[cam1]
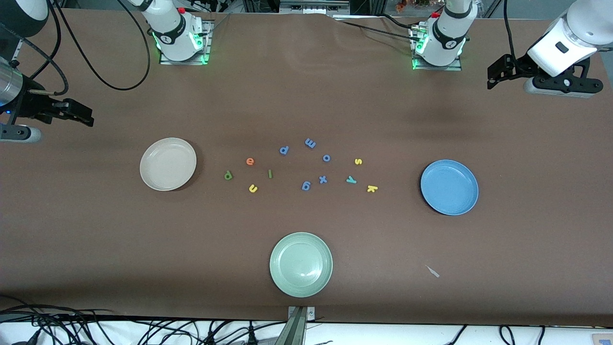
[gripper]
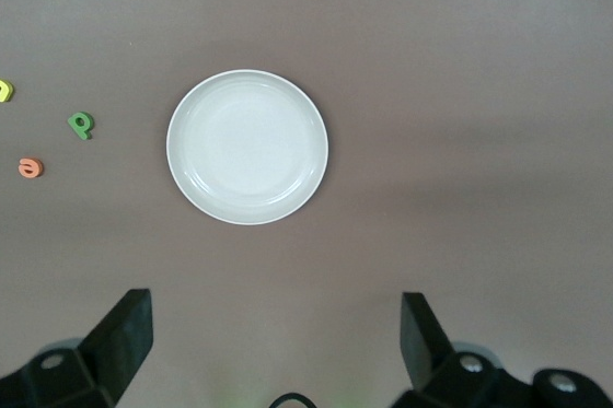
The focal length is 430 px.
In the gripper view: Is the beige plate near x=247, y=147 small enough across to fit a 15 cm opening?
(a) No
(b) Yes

a

